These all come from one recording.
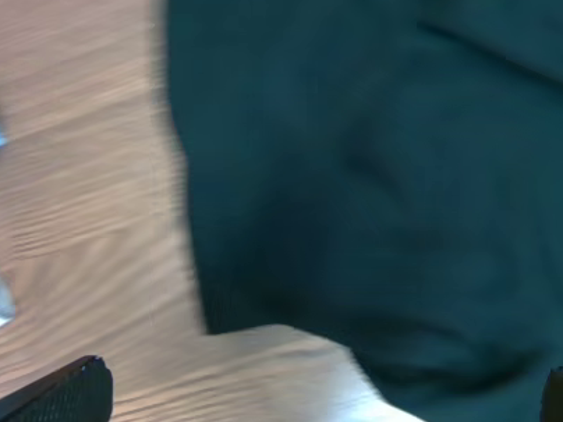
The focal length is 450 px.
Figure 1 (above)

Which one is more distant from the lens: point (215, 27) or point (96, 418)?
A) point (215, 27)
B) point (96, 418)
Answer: A)
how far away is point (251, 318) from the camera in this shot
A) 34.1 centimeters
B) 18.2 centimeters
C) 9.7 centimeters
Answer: A)
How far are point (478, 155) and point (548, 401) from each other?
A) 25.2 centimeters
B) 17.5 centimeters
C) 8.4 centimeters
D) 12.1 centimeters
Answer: A)
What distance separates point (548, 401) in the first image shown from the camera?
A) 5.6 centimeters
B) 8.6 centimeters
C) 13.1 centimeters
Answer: B)
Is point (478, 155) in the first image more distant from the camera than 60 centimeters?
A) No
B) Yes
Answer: A)
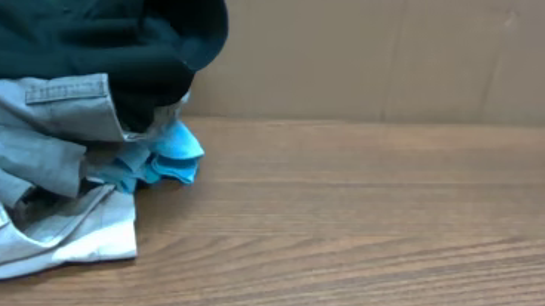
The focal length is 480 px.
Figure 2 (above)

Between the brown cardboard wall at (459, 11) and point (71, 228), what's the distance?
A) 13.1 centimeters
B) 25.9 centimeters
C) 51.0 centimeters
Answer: C)
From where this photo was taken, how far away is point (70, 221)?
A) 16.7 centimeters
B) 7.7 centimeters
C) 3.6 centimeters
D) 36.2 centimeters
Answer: D)
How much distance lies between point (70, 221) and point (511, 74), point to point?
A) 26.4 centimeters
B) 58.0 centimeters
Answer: B)
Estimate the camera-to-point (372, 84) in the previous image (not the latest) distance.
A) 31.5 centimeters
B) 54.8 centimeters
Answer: A)
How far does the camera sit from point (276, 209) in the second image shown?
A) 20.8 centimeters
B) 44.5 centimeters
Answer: B)
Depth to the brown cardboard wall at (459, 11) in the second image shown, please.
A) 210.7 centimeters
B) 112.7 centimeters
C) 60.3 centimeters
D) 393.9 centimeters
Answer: C)
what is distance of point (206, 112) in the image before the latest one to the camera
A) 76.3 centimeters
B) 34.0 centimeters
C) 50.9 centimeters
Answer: B)
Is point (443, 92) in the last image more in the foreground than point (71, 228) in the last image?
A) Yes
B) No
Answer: B)
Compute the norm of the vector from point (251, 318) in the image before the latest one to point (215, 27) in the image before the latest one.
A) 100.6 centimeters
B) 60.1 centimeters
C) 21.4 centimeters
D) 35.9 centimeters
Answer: C)
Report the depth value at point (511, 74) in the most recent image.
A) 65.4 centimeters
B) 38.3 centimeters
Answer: A)
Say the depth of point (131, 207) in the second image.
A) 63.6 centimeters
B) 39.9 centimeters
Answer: B)
